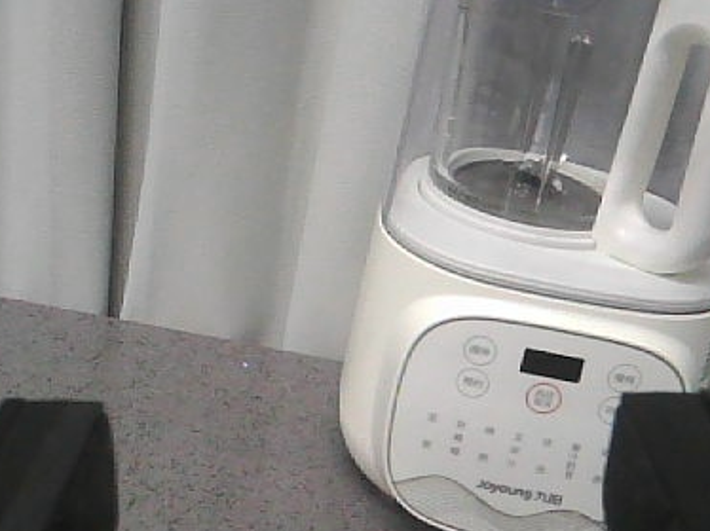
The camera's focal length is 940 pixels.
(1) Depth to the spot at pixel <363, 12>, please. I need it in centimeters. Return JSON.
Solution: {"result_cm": 59.8}
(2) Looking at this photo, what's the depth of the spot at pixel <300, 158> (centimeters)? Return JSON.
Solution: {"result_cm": 65.6}
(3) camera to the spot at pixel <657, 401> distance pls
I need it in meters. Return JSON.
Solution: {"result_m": 0.111}
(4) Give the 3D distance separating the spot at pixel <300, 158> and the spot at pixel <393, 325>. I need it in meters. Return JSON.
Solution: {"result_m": 0.198}
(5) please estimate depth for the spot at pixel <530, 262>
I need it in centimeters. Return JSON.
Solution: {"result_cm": 47.7}
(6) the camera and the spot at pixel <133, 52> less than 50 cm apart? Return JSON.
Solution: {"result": false}
